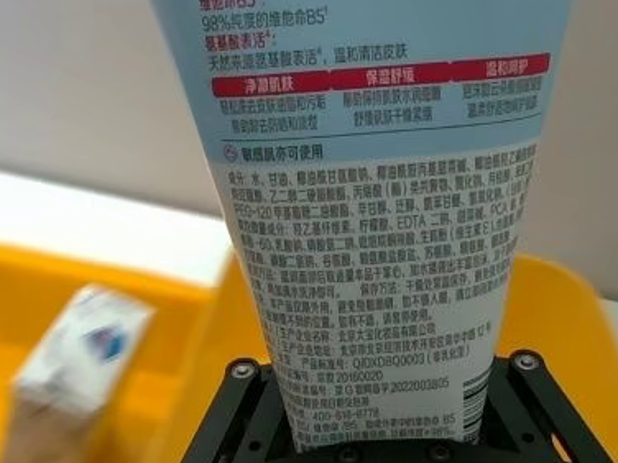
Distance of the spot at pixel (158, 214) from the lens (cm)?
51.4 cm.

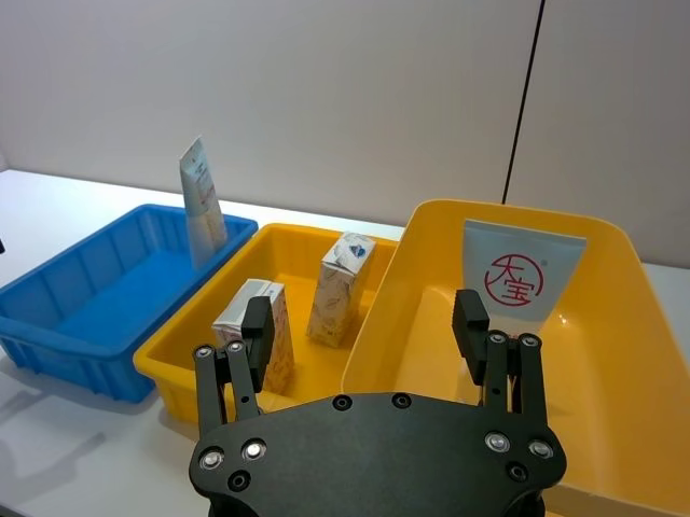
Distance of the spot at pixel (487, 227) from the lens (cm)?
27.7 cm.

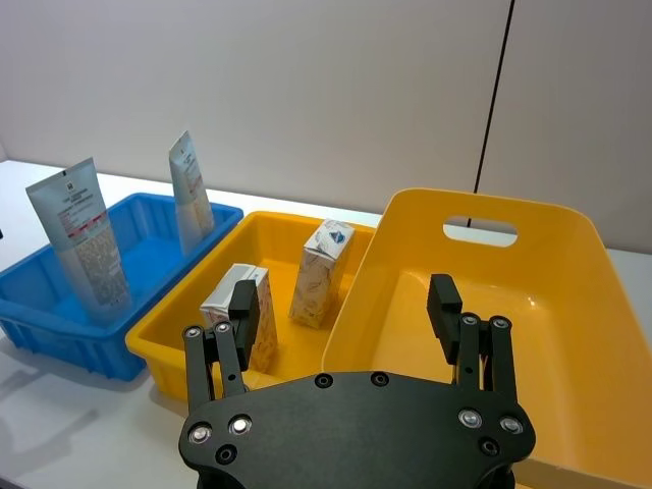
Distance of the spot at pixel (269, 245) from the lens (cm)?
51.6 cm.

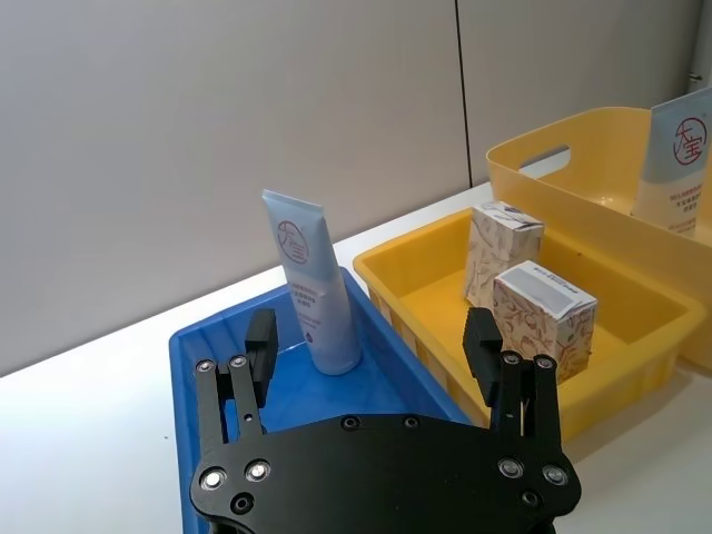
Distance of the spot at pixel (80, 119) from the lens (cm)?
40.4 cm.

